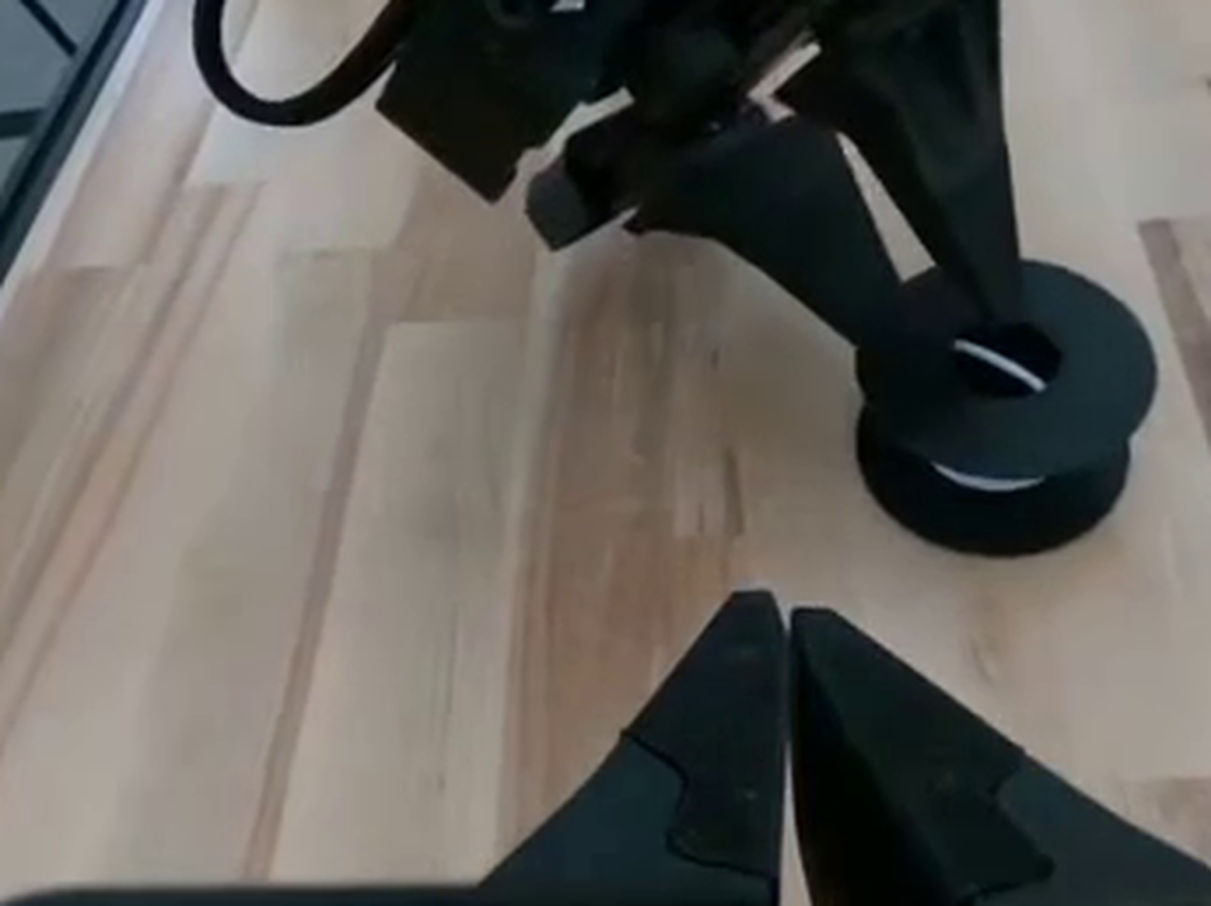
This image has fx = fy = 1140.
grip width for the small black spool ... 0.062 meters
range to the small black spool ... 0.252 meters
